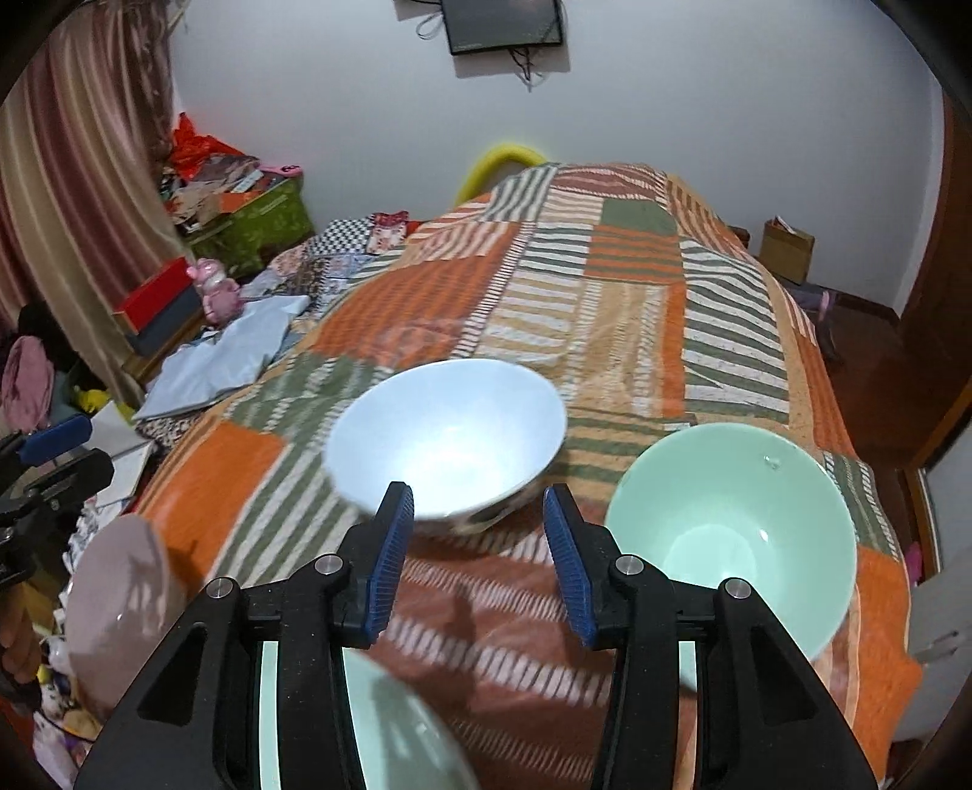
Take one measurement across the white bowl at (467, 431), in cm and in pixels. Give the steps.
Physical size ~ 13.7 cm
Edge pixels: (332, 477), (561, 401)
Apparent size = sqrt((561 - 332)**2 + (477 - 401)**2) = 241 px
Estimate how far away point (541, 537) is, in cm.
19.6
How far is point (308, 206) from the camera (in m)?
1.54
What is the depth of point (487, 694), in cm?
13.7
